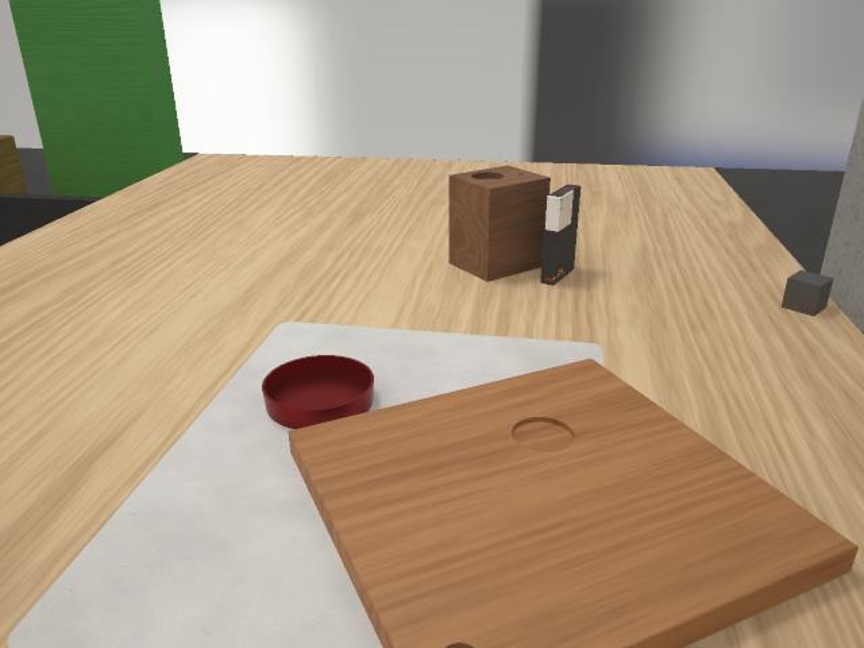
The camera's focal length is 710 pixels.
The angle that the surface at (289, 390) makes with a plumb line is 90 degrees.
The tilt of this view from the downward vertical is 65 degrees.
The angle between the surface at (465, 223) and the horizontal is 90 degrees.
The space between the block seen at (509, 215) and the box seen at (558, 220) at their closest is 0.5 inches.
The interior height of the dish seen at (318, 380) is 0.4 inches.
